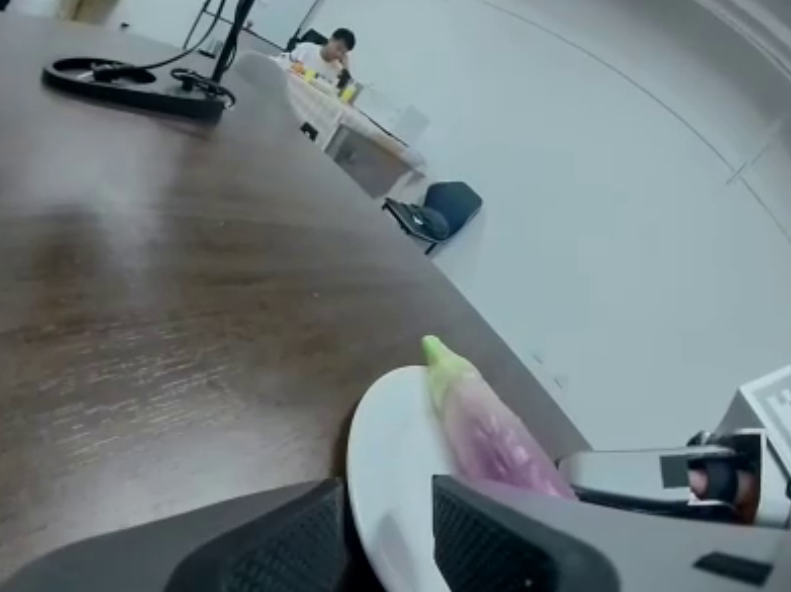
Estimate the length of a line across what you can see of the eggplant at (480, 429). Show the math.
Real span ≈ 3.4 cm
Opposite edges: (451, 452), (508, 409)
Apparent span = √((508 - 451)² + (452 - 409)²) = 71 px
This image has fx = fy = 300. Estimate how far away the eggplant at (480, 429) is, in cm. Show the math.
Depth = focal length · real span / apparent span = 300 · 3.4 / 71 = 14.4 cm
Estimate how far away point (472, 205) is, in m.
1.950
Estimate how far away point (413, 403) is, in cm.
14.9
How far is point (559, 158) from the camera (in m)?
1.665
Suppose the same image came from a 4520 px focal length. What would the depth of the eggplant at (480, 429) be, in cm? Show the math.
Depth = focal length · real span / apparent span = 4520 · 3.4 / 71 = 216.5 cm
